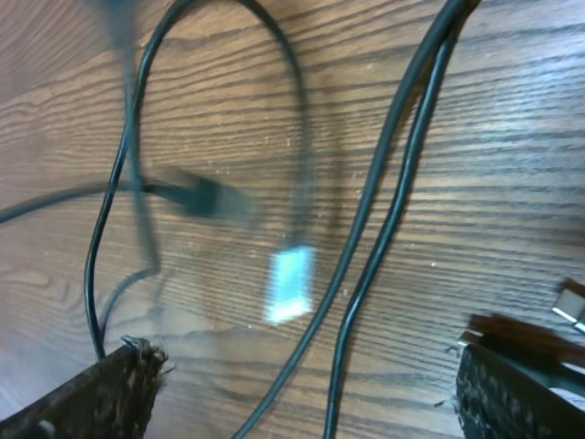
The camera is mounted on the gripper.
does the point at <573, 271> exceed 10 inches in distance from the camera
(A) No
(B) Yes
Answer:
A
is the point at <229, 167> further away than 20 inches from cam
(A) No
(B) Yes
Answer:
A
depth of the point at <478, 103>
(A) 2.6 inches
(B) 4.8 inches
Answer:
B
Depth check: which is nearer the camera, the point at <440, 392> or the point at <174, 18>?
(A) the point at <440, 392>
(B) the point at <174, 18>
Answer:
A
